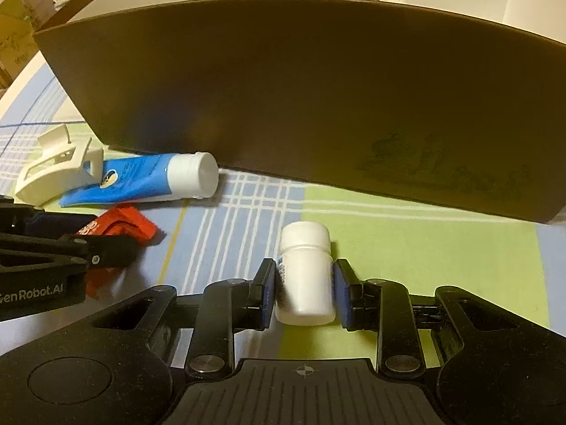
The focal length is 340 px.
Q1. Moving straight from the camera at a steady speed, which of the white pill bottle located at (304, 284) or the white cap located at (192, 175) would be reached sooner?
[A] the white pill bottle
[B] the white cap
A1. A

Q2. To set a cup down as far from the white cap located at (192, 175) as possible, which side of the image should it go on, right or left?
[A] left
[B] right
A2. B

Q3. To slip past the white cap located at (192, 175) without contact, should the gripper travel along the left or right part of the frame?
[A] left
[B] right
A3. B

